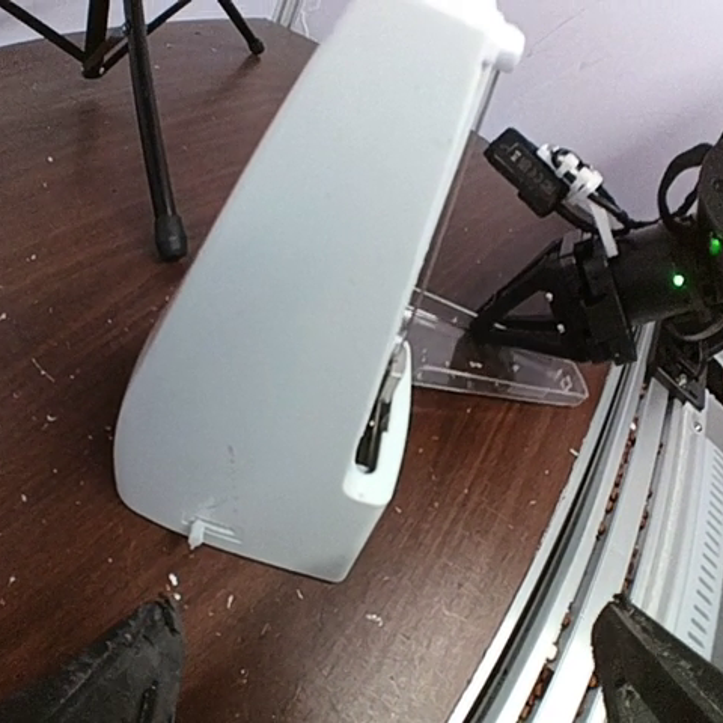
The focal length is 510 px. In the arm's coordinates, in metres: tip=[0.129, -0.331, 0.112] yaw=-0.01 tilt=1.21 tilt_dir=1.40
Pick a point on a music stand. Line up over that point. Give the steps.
Music stand: pixel (173, 240)
Going straight down, the gripper lands at: (285, 686)
Error right in the picture ≈ -0.100 m
Error up in the picture ≈ 0.211 m
Picture right, in the arm's axes = (cos(yaw), sin(yaw)) = (cos(-0.01), sin(-0.01)) = (1.000, -0.010)
Picture up, in the arm's axes = (-sin(yaw), cos(yaw)) = (0.010, 1.000)
Move = error right × picture right + error up × picture up = -0.100 × (1.000, -0.010) + 0.211 × (0.010, 1.000) = (-0.098, 0.212) m
New position = tip + move = (0.129, -0.331) + (-0.098, 0.212) = (0.031, -0.119) m
Length of the move = √((-0.098)² + 0.212²) = 0.234 m
Lined up before moving (within 0.02 m)? 0.234 ≥ 0.02, so no
